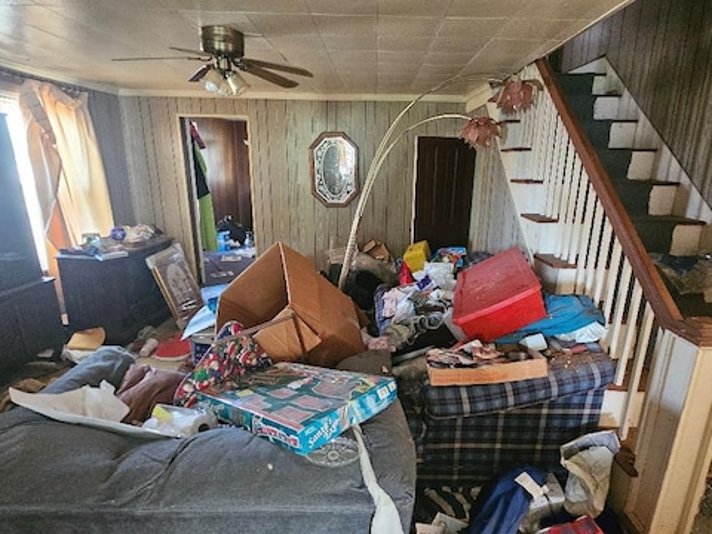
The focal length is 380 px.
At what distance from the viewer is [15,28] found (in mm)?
2087

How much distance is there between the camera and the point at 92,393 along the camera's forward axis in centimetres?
129

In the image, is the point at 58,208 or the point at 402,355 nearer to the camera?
the point at 402,355

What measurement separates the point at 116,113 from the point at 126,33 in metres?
2.21

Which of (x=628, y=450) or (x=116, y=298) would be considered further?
(x=116, y=298)

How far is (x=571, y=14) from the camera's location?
5.20 feet

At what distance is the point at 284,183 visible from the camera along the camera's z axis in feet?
13.8

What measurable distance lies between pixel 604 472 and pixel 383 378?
3.40 feet

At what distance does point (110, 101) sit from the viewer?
12.7 ft

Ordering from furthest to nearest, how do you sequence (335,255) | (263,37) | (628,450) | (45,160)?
(335,255)
(45,160)
(263,37)
(628,450)

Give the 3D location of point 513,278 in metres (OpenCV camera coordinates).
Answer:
(0.83, 0.06, 1.95)

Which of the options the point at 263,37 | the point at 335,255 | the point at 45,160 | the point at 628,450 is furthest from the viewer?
the point at 335,255

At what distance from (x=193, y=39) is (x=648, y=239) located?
278 cm

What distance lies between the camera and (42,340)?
2.89m

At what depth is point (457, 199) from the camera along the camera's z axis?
3.92 metres

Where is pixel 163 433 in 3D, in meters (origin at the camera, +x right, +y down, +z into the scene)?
(-0.55, 0.48, 1.13)

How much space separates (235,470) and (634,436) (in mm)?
1632

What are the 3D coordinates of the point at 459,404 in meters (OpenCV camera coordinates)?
(0.45, 0.59, 1.64)

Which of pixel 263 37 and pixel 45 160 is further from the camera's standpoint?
pixel 45 160

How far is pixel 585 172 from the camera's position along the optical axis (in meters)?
1.79

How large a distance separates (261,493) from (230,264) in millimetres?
4852

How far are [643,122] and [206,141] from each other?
615 cm

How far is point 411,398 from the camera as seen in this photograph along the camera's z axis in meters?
1.76
